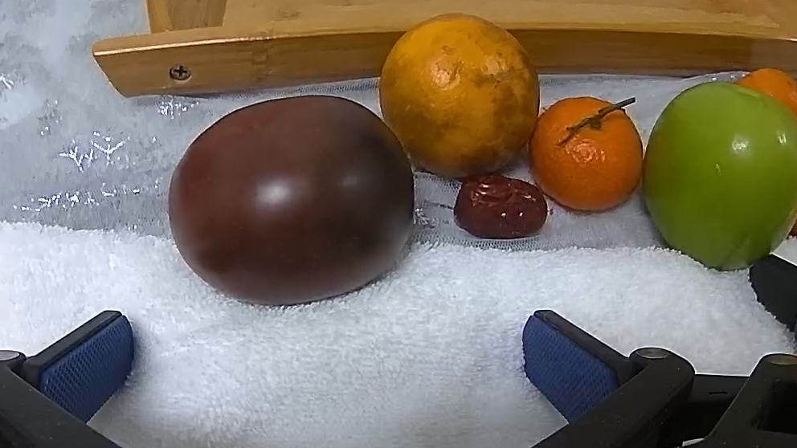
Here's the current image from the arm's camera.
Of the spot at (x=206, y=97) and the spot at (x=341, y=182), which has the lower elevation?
The spot at (x=206, y=97) is lower.
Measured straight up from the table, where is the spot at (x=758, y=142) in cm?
It's 2.9 cm up.
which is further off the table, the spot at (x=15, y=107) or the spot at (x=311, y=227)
The spot at (x=311, y=227) is higher.
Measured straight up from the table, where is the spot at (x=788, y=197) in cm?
Its height is 1.7 cm.
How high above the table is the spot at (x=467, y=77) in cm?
It's 2.8 cm up.
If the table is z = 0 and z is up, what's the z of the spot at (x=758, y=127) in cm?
It's 3.1 cm up.
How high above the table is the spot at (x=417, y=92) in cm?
It's 2.3 cm up.
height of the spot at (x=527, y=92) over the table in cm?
It's 1.9 cm up.
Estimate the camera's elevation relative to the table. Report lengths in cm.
The camera is at 13.2 cm.
